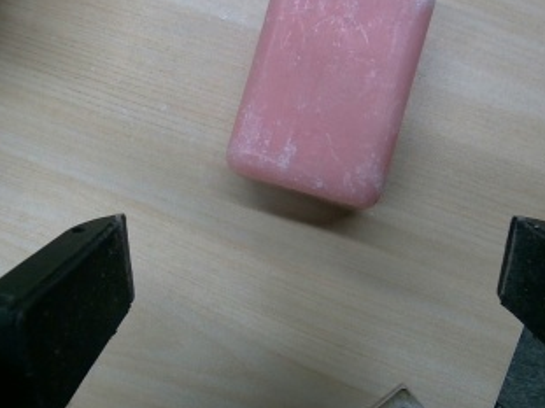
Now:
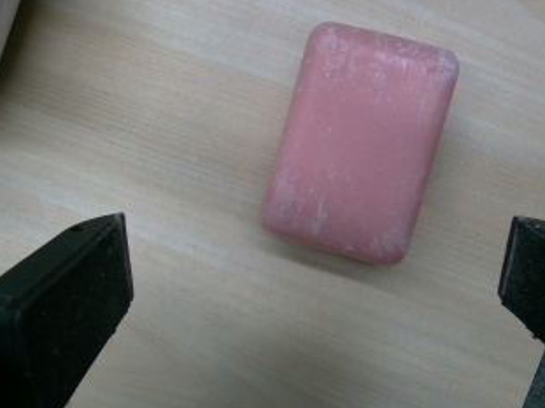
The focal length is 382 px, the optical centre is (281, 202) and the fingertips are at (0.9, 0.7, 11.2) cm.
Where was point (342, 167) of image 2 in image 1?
[312, 97]
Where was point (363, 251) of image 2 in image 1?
[335, 187]
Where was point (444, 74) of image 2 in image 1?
[419, 0]
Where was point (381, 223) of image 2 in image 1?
[353, 156]
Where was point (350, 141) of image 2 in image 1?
[320, 70]
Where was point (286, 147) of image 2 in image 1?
[253, 79]
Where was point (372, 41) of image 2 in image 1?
out of view
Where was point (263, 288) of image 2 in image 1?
[235, 241]
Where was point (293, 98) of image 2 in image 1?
[262, 30]
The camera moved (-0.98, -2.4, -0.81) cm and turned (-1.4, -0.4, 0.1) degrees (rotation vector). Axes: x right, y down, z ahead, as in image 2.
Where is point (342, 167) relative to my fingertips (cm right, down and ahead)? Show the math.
Match in image 1: (312, 97)
Lens distortion: small
Corrected for the turn = (312, 97) rotated by (1.4, 0.4, -0.1) degrees = (315, 87)
Parallax in y = 87 − 167 = -80 px
Pixels from centre = 87 − 202 = -115 px
Depth = (focal length × move down − pixels from centre × move ahead) / parallax = (382 × (-2.4) − (-115) × (-0.81)) / (-80) = (-916.8 − 93.15) / (-80) = -1009.95 / (-80) = 12.6 cm
Right of the camera = (x − centre x) × depth / focal length = (342 − 281) × 12.6 / 382 = 2.0 cm
Down from the camera = (y − centre y) × depth / focal length = (167 − 202) × 12.6 / 382 = -1.2 cm
From the fingertips = (right, down, depth) − fingertips = (2.0, -1.2, 12.6) − (0.9, 0.7, 11.2) = (1.1, -1.9, 1.4) cm
Would closing now pinch that exact spot? no
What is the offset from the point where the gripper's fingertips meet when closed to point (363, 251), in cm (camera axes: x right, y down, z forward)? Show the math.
Match in image 1: (335, 187)
Lens distortion: small
Corrected for the turn = (335, 187) rotated by (1.4, 0.4, -0.1) degrees = (338, 178)
Parallax in y = 178 − 251 = -73 px
Pixels from centre = 178 − 202 = -24 px
Depth = (focal length × move down − pixels from centre × move ahead) / parallax = (382 × (-2.4) − (-24) × (-0.81)) / (-73) = (-916.8 − 19.44) / (-73) = -936.24 / (-73) = 12.8 cm
Right of the camera = (x − centre x) × depth / focal length = (363 − 281) × 12.8 / 382 = 2.7 cm
Down from the camera = (y − centre y) × depth / focal length = (251 − 202) × 12.8 / 382 = 1.6 cm
From the fingertips = (right, down, depth) − fingertips = (2.7, 1.6, 12.8) − (0.9, 0.7, 11.2) = (1.8, 0.9, 1.6) cm
Would closing now pinch that exact spot? maybe
